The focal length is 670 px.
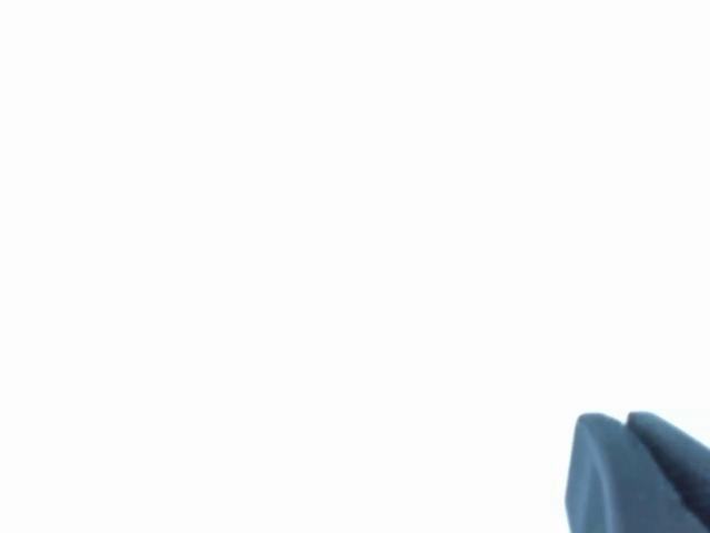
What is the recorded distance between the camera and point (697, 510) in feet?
0.29

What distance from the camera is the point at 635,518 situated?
3.25 inches

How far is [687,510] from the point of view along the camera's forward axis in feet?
0.28

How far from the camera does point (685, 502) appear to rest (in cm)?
8.9

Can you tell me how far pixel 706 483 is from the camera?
91 millimetres

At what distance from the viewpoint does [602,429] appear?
107 millimetres

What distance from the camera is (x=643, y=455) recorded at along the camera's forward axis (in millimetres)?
98

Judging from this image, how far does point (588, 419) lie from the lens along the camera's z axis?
0.11 metres
